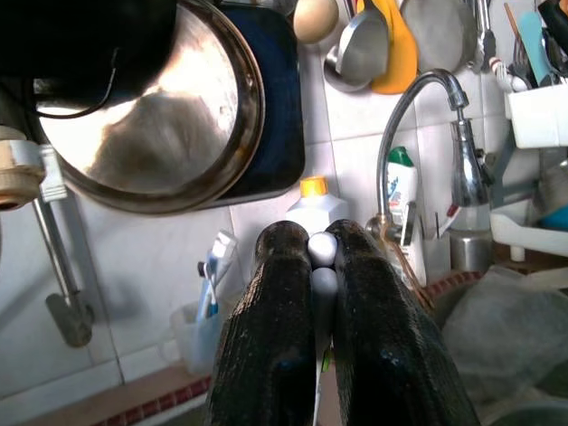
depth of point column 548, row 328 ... 50.8cm
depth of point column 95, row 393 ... 47.9cm
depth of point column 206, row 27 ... 40.2cm
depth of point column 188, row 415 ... 43.7cm
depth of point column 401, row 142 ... 67.6cm
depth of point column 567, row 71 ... 56.1cm
